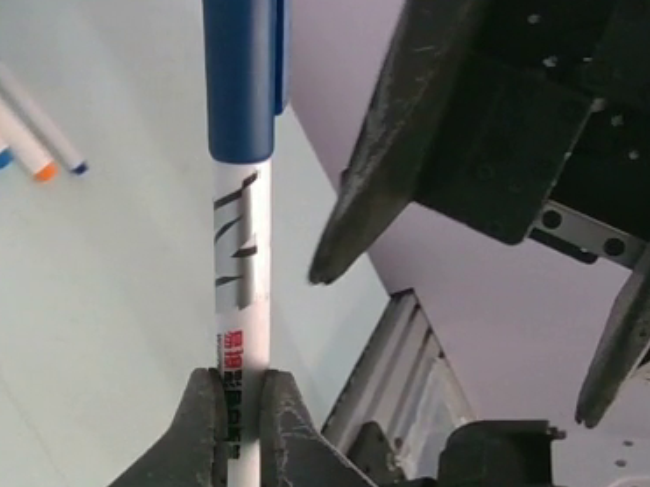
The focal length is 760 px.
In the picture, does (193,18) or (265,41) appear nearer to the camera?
(265,41)

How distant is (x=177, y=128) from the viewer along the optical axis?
514 millimetres

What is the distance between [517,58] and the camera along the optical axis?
23.1 centimetres

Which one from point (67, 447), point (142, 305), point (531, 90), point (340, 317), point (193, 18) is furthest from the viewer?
point (340, 317)

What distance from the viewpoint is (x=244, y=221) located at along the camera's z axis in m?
0.128

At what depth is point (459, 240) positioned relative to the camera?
2.441 feet

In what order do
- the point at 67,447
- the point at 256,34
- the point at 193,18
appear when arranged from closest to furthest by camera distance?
the point at 256,34
the point at 67,447
the point at 193,18

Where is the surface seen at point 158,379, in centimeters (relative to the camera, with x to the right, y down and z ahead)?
(-9.3, 7.5, 40.8)

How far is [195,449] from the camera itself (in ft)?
0.321

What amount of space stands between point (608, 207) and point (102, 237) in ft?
0.892

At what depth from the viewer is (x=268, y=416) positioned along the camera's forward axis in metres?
0.115

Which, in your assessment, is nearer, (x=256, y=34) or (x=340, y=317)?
(x=256, y=34)

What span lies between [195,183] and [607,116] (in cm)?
33.1

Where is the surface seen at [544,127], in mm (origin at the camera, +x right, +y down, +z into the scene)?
(62, -33, 226)

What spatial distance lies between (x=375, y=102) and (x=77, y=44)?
31.1 cm

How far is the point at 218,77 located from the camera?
11.8 cm

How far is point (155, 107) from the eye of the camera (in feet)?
1.642

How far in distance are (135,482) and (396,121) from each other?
0.404 ft

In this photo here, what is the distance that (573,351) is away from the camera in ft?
2.474

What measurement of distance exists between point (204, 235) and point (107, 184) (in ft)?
0.287

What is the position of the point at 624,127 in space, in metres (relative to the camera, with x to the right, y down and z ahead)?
(0.085, -0.033, 0.225)

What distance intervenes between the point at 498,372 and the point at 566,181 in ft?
1.903

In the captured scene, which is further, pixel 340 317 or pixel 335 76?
pixel 335 76
